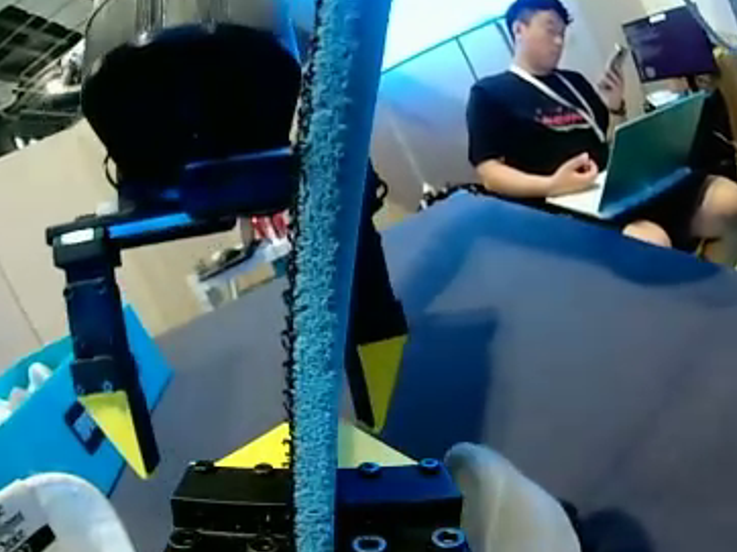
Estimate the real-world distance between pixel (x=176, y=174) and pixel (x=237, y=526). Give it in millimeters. Roughly 124 mm.
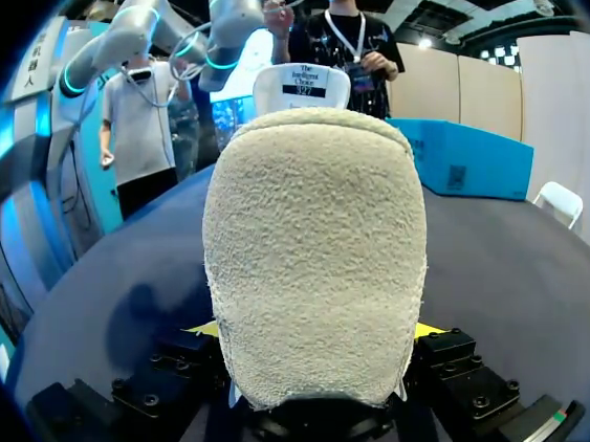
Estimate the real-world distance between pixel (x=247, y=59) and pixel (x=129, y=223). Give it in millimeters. Roughly 1768 mm.
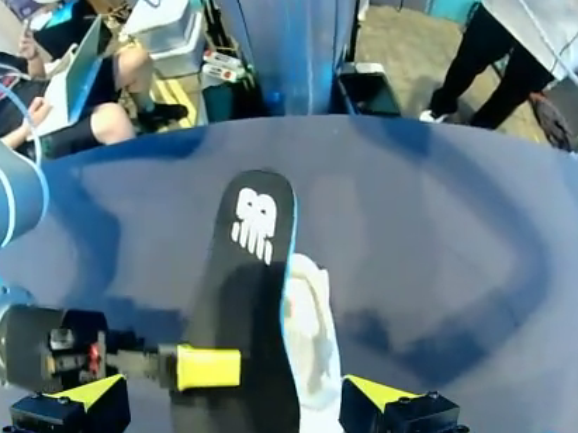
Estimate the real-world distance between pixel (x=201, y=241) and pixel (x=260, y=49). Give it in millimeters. Roughly 569 mm.
